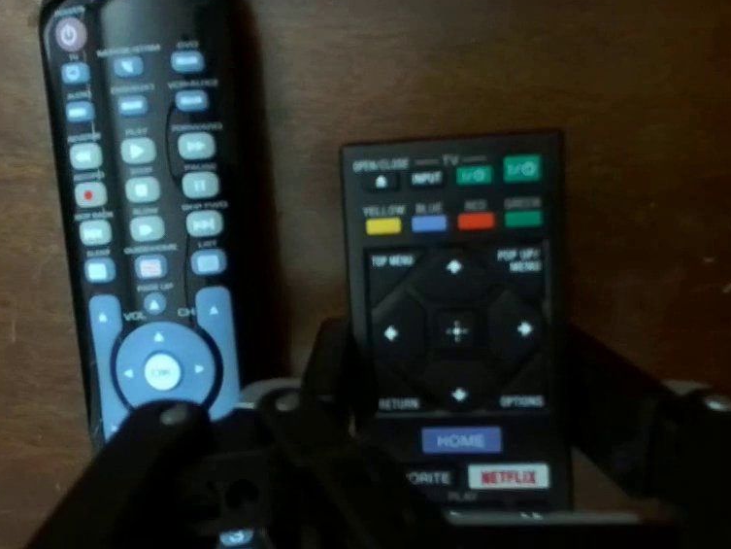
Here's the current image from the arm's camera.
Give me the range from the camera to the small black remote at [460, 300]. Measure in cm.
15.4 cm
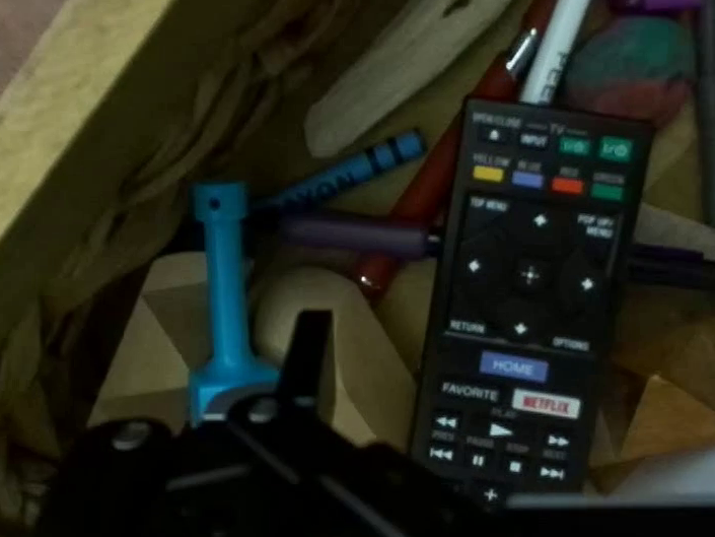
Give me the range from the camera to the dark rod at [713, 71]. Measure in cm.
19.2 cm
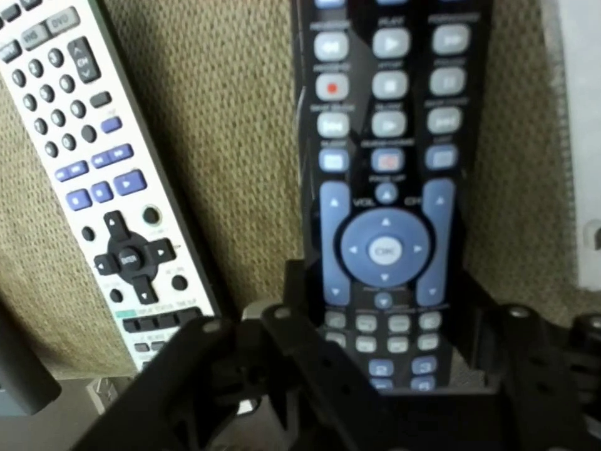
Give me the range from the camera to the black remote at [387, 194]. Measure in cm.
12.7 cm
